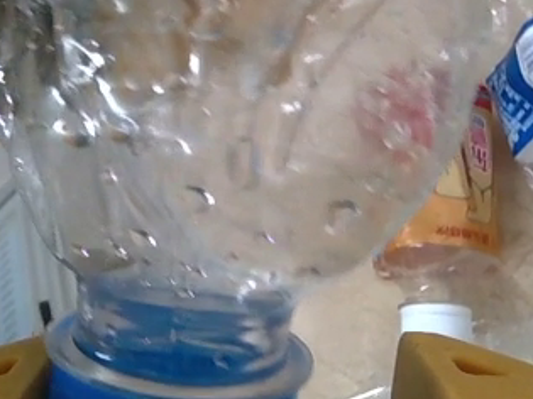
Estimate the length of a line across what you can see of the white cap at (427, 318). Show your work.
Actual size ≈ 3.0 cm
Edges: (399, 315), (471, 324)
Apparent size = sqrt((471 - 399)^2 + (324 - 315)^2) = 73 px
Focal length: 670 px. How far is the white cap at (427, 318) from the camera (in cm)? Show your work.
Depth = focal length * actual size / apparent size = 670 * 3.0 / 73 = 27.5 cm
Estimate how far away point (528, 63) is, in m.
0.289
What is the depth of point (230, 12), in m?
0.066
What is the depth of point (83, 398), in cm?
7.2
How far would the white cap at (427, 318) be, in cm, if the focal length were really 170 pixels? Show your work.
Depth = focal length * actual size / apparent size = 170 * 3.0 / 73 = 7.0 cm
